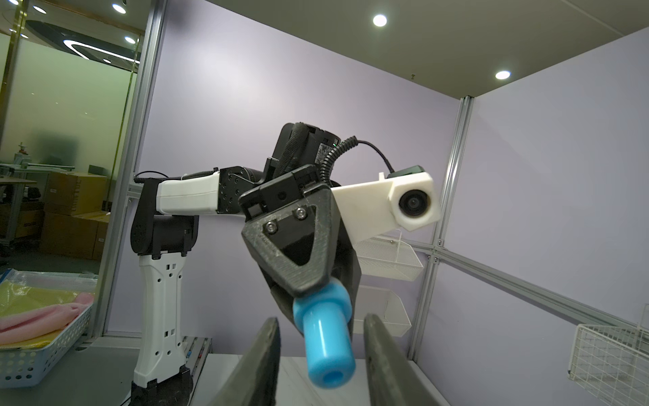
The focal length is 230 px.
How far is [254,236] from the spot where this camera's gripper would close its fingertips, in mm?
61

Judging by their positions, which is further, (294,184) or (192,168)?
(192,168)

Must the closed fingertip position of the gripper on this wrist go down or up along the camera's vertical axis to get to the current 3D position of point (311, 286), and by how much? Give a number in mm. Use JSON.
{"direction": "up", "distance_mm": 18}

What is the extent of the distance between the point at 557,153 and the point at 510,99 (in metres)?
0.225

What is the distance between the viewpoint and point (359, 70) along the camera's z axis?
0.757 meters

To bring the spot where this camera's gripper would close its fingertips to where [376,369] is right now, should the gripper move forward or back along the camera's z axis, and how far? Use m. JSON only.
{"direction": "back", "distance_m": 0.022}

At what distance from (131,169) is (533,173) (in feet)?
3.515

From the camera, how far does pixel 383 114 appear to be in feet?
2.582

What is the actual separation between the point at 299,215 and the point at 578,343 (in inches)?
19.41

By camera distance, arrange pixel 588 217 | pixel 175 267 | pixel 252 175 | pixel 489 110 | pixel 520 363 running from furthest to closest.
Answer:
pixel 489 110
pixel 520 363
pixel 588 217
pixel 175 267
pixel 252 175

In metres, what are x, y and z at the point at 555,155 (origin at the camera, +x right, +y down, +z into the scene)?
(0.576, -0.097, 0.554)

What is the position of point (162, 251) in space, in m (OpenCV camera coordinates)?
(-0.280, 0.088, 0.400)

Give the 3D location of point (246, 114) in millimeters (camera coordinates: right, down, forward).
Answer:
(-226, -235, 689)

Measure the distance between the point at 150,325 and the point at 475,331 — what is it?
81.8cm

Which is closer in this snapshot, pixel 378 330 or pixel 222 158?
pixel 378 330

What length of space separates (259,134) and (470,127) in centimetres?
74.5

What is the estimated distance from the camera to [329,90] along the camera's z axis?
0.740 m

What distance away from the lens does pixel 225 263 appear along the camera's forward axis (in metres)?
0.705

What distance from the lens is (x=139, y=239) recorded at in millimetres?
387

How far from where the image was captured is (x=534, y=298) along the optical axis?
1.757ft

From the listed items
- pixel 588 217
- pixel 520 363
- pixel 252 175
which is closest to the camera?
pixel 252 175

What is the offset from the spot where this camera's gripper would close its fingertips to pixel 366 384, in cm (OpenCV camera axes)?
(13.4, 46.5, 57.7)

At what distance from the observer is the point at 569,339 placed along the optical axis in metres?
0.476

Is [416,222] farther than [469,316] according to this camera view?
No

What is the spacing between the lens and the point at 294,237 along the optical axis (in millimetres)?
147

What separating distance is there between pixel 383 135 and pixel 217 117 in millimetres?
540

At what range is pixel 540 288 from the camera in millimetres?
529
